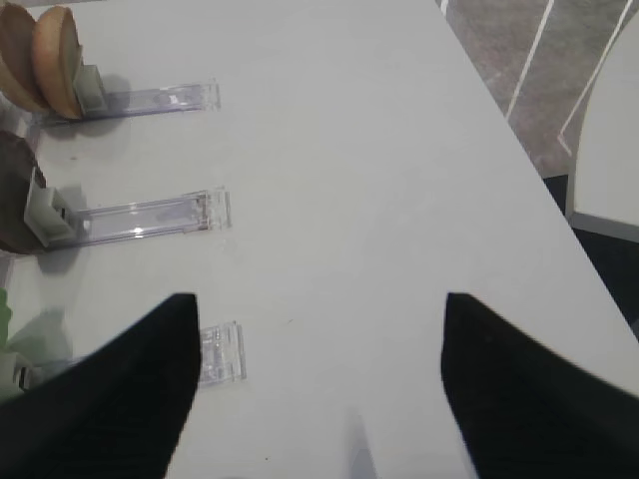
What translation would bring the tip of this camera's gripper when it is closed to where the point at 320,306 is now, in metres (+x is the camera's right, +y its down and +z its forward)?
(-0.001, 0.034, 0.227)

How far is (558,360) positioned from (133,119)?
0.458 metres

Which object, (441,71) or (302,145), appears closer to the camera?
(302,145)

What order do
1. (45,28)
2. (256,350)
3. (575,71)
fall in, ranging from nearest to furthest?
(256,350)
(45,28)
(575,71)

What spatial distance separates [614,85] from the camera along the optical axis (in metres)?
0.567

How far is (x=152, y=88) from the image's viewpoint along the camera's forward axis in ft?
1.627

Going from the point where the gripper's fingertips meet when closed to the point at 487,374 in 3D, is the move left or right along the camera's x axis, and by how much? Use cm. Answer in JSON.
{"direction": "right", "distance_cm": 3.2}

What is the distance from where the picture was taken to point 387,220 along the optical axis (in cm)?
39.8

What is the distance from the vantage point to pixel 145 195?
1.347 ft

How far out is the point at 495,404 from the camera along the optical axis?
9.1 cm

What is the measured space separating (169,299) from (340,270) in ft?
0.857

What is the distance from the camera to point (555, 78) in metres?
1.705

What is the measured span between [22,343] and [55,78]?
0.694 feet

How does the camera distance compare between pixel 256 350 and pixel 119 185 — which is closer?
pixel 256 350

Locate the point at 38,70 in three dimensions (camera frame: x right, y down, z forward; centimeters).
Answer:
(-23.1, -12.5, 39.9)

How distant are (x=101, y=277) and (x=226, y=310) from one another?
0.322ft

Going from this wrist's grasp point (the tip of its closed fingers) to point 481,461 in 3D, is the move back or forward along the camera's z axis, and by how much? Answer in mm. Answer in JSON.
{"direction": "back", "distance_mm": 24}

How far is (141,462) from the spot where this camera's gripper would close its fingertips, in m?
0.051

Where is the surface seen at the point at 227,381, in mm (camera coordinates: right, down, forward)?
(-61, 102, 316)

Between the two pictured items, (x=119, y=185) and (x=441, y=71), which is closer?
(x=119, y=185)

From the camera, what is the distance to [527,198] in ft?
1.357

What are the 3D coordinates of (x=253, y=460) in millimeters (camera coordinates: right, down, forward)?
(-41, 139, 288)

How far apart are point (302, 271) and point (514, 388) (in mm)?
289

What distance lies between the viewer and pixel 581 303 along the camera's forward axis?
353mm

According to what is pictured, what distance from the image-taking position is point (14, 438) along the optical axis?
0.060 metres

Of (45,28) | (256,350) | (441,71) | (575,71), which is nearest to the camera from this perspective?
(256,350)

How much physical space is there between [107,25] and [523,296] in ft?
1.728
